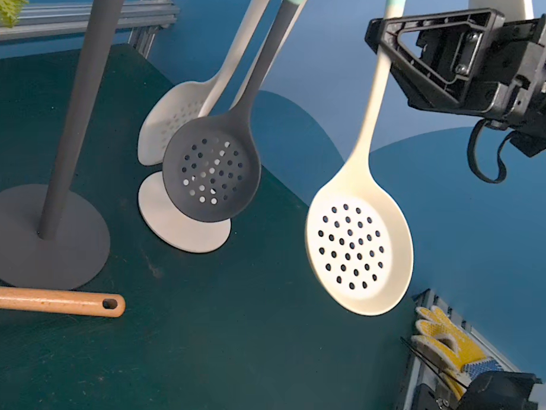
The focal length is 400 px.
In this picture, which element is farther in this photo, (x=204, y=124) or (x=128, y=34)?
(x=128, y=34)

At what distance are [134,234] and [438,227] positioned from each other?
0.505 metres

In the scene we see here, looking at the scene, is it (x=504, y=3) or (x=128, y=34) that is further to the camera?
(x=128, y=34)

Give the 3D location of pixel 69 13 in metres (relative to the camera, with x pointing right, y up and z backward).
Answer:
(-0.302, 0.263, -0.548)

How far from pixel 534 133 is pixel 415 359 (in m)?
0.376

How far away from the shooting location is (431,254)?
28.97 inches

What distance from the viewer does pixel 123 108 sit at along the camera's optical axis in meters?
0.601

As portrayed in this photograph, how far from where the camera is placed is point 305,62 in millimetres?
684

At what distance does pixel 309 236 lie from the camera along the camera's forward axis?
0.316 meters

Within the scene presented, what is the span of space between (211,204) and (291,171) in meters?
0.379

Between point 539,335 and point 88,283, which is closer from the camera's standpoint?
point 88,283

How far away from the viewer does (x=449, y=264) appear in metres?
0.733

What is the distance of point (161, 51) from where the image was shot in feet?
2.562

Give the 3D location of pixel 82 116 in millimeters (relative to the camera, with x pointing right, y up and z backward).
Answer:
(-157, 67, -307)

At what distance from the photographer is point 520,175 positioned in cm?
63.5

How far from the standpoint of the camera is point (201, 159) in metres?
0.413

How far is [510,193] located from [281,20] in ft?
1.563

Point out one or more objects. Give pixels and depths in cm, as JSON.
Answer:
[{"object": "grey skimmer", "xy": [210, 172], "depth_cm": 41.4}]
